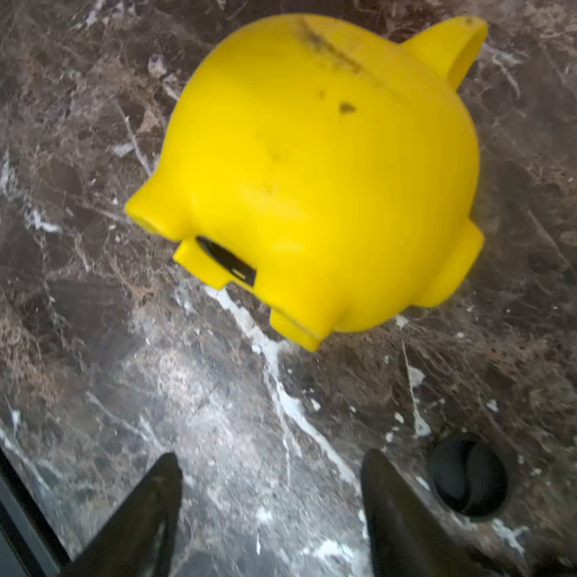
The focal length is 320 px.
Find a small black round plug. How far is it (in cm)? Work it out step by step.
Position in the image: (468, 480)
Edge pixels: (441, 502), (496, 451)
Size in the image = √((496 − 441)² + (502 − 451)²) = 75 px
Real size ≈ 3.4 cm
Distance = focal length × real size ÷ size in the image = 320 × 3.4 ÷ 75 = 14.5 cm
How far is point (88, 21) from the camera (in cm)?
23.0
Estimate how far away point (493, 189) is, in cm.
16.8
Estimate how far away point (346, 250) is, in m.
0.086
